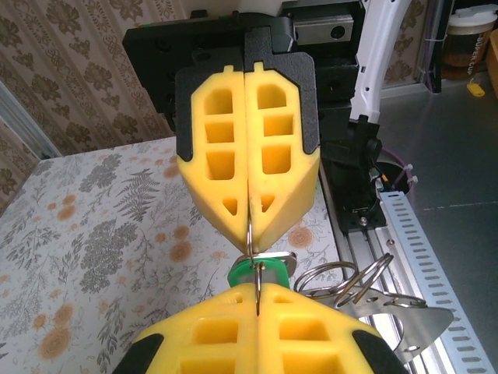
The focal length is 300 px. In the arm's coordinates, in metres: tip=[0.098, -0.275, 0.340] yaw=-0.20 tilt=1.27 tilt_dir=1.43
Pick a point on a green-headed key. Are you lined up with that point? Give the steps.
Green-headed key: at (243, 273)
Going straight down, the gripper lands: below the picture
Offset right in the picture ≈ -0.005 m
Offset up in the picture ≈ 0.011 m
Picture right, in the arm's axes = (cos(yaw), sin(yaw)) = (cos(-0.20), sin(-0.20)) = (0.980, -0.199)
Picture up, in the arm's axes = (-sin(yaw), cos(yaw)) = (0.199, 0.980)
Move = offset right · picture right + offset up · picture up = -0.005 · (0.980, -0.199) + 0.011 · (0.199, 0.980) = (-0.003, 0.012) m
New position = tip + move = (0.098, -0.275) + (-0.003, 0.012) = (0.095, -0.263) m
Distance to move = √((-0.003)² + 0.012²) = 0.012 m
Lined up (within 0.02 m)? 0.012 < 0.02, so yes
